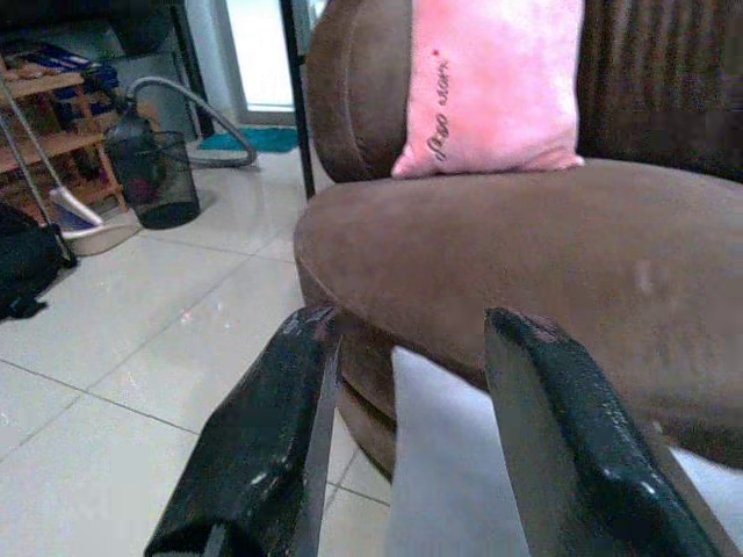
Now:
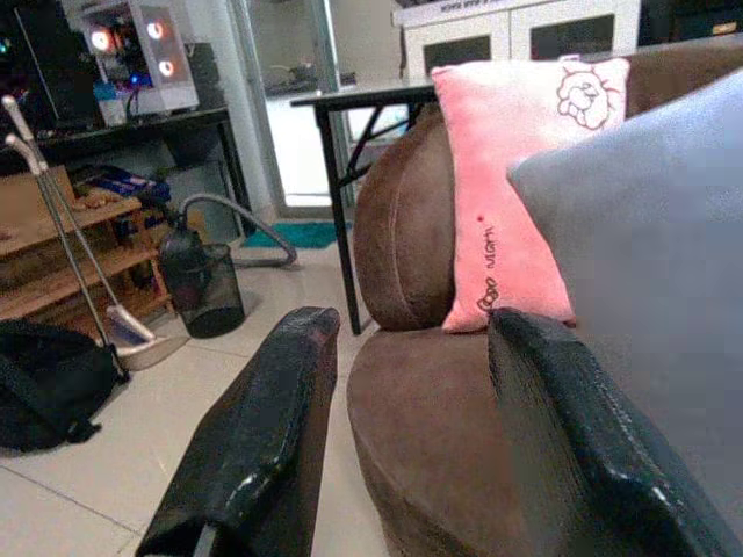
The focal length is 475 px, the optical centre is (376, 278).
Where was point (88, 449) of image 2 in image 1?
[34, 325]
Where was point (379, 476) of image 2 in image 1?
[321, 298]
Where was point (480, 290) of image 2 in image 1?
[430, 129]
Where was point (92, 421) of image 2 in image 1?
[37, 300]
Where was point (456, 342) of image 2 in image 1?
[406, 185]
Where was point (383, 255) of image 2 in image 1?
[335, 96]
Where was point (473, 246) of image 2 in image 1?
[426, 83]
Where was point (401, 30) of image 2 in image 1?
out of view
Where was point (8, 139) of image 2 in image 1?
out of view
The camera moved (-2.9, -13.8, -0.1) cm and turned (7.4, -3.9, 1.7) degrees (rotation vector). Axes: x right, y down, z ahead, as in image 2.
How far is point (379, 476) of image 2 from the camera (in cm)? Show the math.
Match in image 1: (321, 298)
Lens distortion: small
With the camera's turn undone = (321, 298) rotated by (-7.4, 3.9, -1.7) degrees = (355, 361)
Disparity in y = 361 - 476 = -115 px
Pixels from centre = 361 - 278 = 83 px
Depth = (focal length × move down - pixels from centre × move ahead) / disparity = (475 × (-13.8) - 83 × (-0.1)) / (-115) = (-6555 - (-8.3)) / (-115) = -6546.7 / (-115) = 56.9 cm
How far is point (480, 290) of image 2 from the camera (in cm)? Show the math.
Match in image 1: (430, 129)
Lens distortion: small
With the camera's turn undone = (430, 129) rotated by (-7.4, 3.9, -1.7) degrees = (457, 191)
Disparity in y = 191 - 290 = -99 px
Pixels from centre = 191 - 278 = -87 px
Depth = (focal length × move down - pixels from centre × move ahead) / disparity = (475 × (-13.8) - (-87) × (-0.1)) / (-99) = (-6555 - 8.7) / (-99) = -6563.7 / (-99) = 66.3 cm
